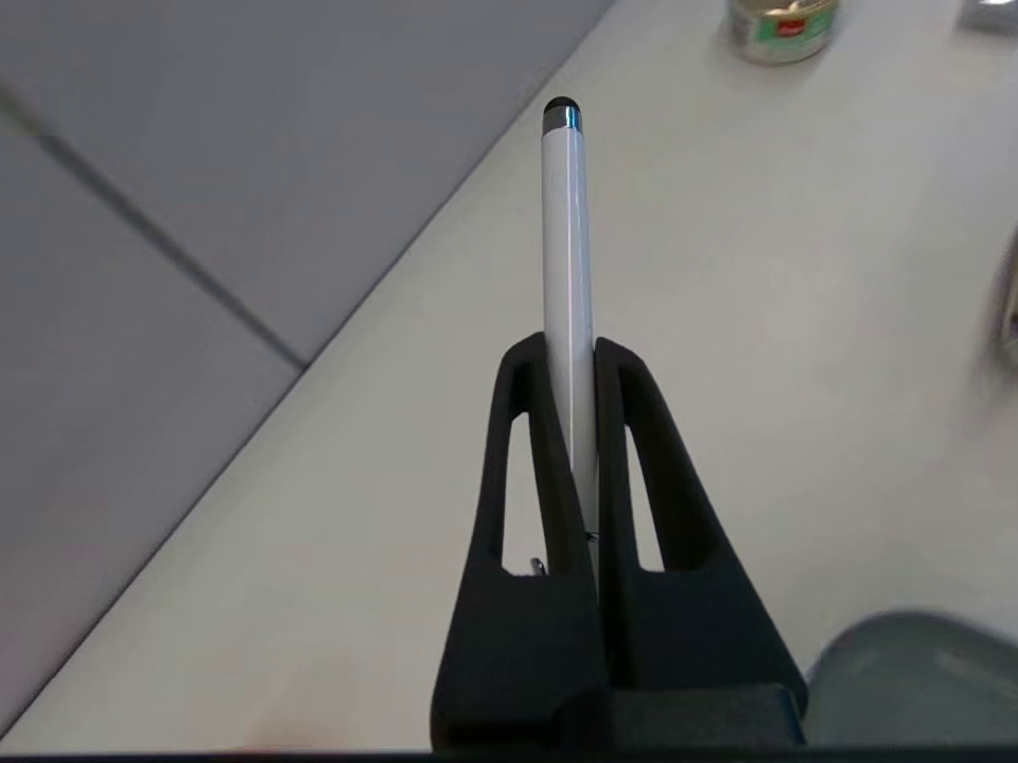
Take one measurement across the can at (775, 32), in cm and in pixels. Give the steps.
Physical size ≈ 5.4 cm
Endpoints: (732, 32), (830, 32)
Apparent size = 830 − 732 = 98 px
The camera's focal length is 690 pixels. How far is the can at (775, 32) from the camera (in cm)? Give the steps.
Depth = focal length × physical size ÷ apparent size = 690 × 5.4 ÷ 98 = 38.0 cm
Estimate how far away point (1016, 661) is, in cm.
25.1
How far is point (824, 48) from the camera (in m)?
0.394
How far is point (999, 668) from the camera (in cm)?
25.5
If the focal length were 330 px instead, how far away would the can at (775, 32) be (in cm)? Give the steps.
Depth = focal length × physical size ÷ apparent size = 330 × 5.4 ÷ 98 = 18.2 cm
